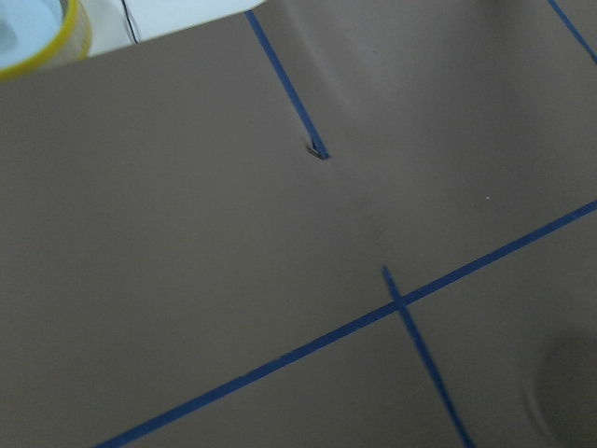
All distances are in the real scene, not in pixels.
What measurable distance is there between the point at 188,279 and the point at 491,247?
32.0 cm

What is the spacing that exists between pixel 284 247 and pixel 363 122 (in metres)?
0.181

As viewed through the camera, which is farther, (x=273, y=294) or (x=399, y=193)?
(x=399, y=193)

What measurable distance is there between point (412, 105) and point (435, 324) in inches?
10.43

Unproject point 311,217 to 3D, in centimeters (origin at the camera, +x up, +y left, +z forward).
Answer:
(0.7, 2.8, 49.1)

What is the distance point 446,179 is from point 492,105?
12.6cm

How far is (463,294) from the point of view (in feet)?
1.560

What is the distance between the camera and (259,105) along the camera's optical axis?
1.761ft

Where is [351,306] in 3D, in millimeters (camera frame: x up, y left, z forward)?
(-83, -14, 460)

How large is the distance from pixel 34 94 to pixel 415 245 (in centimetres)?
46.4

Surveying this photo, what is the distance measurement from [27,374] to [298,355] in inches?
9.83

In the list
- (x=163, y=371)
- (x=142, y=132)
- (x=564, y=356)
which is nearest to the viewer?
(x=163, y=371)

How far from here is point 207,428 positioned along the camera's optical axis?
417 millimetres

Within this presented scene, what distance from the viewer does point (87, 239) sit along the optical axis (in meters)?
0.462

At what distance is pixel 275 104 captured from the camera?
540mm

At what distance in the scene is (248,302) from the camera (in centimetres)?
45.3

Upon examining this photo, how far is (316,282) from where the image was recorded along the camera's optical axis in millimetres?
466

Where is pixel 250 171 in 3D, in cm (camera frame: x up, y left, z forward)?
(5.9, 9.6, 50.5)

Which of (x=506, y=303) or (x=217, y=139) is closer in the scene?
(x=506, y=303)

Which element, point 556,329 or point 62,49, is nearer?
point 556,329

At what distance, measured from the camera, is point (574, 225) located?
51.3cm

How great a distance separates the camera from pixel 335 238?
485mm

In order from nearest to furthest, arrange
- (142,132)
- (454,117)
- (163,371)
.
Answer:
(163,371), (142,132), (454,117)
